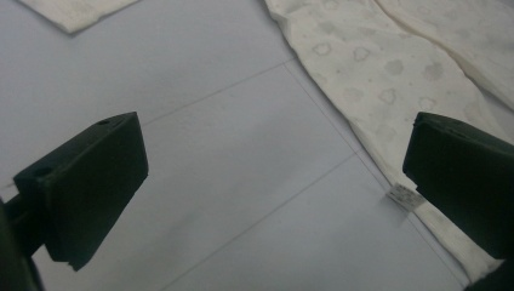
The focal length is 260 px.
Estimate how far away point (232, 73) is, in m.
0.20
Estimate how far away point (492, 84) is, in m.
0.23
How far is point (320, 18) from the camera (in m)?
0.24
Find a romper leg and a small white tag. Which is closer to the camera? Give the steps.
Romper leg: at (377, 73), depth ≈ 22.3 cm
Small white tag: at (404, 198), depth ≈ 17.3 cm
Depths: 17.3 < 22.3
Answer: small white tag
